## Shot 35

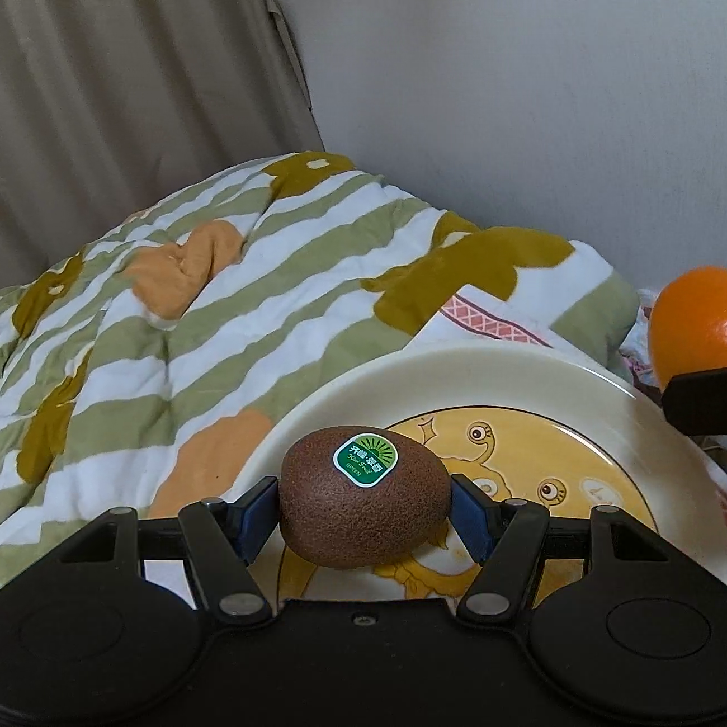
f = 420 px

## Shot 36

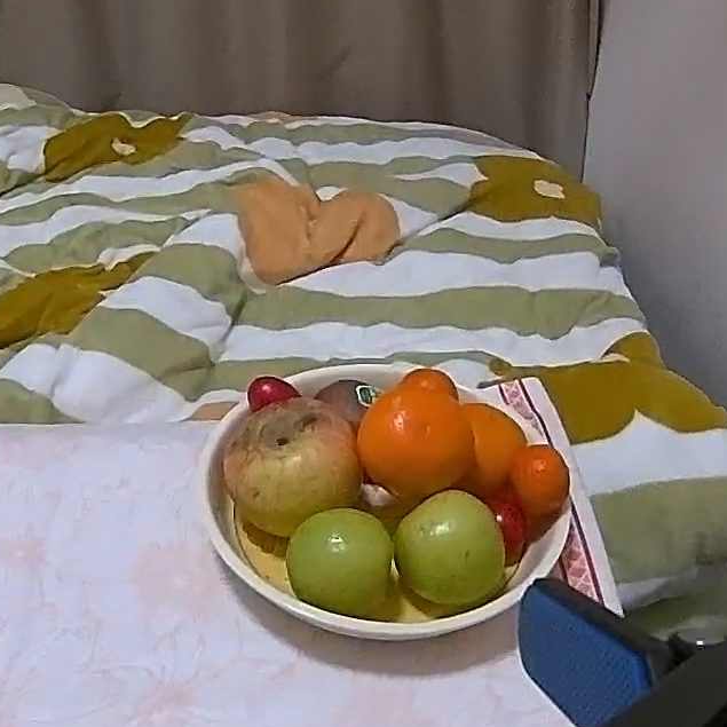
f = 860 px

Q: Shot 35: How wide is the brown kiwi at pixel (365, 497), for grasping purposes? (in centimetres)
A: 5.7
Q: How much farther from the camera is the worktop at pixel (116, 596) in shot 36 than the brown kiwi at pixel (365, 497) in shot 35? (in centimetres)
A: 30.1
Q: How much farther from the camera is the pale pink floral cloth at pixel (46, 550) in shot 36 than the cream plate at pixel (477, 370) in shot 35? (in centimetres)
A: 26.9
